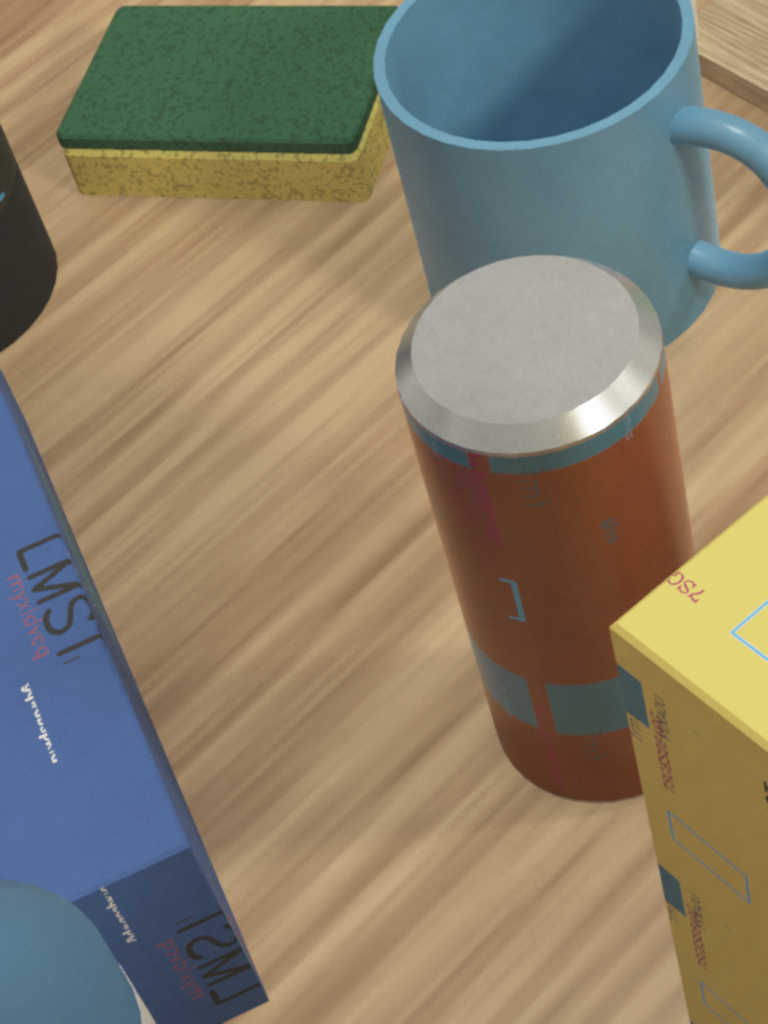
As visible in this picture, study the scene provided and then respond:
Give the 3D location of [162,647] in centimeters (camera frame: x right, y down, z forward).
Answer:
(-5.8, 3.5, 56.8)

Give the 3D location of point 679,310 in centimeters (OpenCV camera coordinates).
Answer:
(8.1, -5.5, 59.5)

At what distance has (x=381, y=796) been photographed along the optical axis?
526 millimetres

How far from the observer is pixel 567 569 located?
0.440m

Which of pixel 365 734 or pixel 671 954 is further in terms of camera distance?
pixel 365 734

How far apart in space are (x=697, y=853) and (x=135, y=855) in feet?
0.554

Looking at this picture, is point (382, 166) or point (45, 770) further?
point (382, 166)

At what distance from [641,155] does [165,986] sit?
234 mm

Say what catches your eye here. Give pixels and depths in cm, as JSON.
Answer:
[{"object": "sponge", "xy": [231, 104], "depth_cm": 66.2}]

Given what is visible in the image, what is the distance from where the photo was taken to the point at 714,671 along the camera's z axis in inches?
10.64

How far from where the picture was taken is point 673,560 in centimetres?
45.7

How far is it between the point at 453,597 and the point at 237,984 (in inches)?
4.80

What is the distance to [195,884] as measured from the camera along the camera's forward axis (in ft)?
1.489

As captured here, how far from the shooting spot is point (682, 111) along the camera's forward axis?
0.549 m

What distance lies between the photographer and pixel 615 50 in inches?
23.86

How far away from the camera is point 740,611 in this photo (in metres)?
0.275

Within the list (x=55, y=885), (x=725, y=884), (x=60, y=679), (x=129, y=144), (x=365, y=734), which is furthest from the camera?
(x=129, y=144)

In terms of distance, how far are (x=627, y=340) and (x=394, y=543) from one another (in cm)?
16.6
